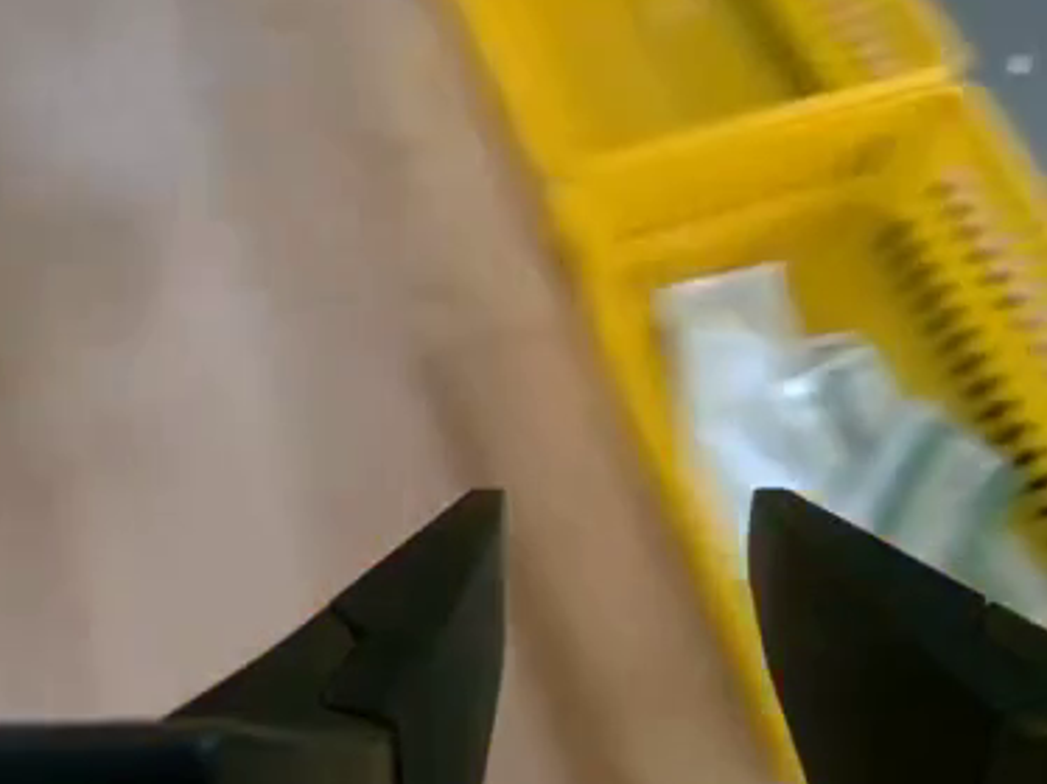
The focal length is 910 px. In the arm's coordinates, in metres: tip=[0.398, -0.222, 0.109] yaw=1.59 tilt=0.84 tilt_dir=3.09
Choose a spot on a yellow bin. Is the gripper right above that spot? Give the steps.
Yellow bin: pixel (888, 197)
Where the gripper would land: (560, 676)
Error right in the picture: about 0.088 m
Error up in the picture: about 0.122 m
Picture right, in the arm's axes = (cos(yaw), sin(yaw)) = (cos(1.59), sin(1.59)) = (-0.019, 1.000)
Picture up, in the arm's axes = (-sin(yaw), cos(yaw)) = (-1.000, -0.019)
Move = error right * picture right + error up * picture up = 0.088 * (-0.019, 1.000) + 0.122 * (-1.000, -0.019) = (-0.124, 0.086) m
Target = tip + move = (0.398, -0.222) + (-0.124, 0.086) = (0.274, -0.136) m
Distance to move = sqrt((-0.124)^2 + 0.086^2) = 0.151 m
Lined up (within 0.02 m)? 0.151 >= 0.02, so no
